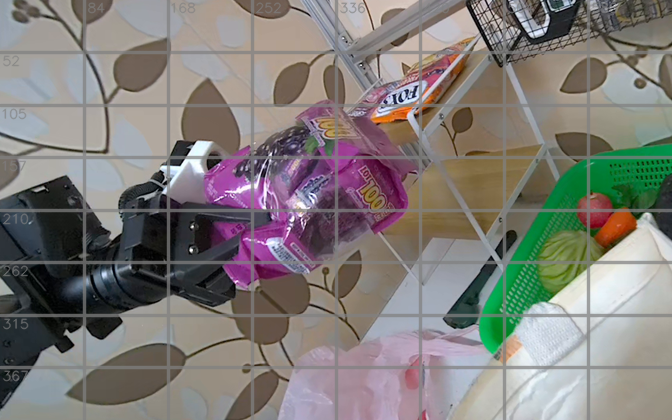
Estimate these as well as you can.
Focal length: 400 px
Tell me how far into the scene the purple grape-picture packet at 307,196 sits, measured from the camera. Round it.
32 cm
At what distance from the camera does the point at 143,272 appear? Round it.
36 cm
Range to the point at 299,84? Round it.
90 cm
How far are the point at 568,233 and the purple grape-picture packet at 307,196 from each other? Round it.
39 cm
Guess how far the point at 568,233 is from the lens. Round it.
50 cm
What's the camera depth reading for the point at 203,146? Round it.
43 cm
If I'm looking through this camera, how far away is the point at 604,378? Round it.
25 cm
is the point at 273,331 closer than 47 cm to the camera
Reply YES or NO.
NO
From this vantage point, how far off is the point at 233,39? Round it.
85 cm
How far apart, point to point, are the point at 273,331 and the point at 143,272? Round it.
53 cm
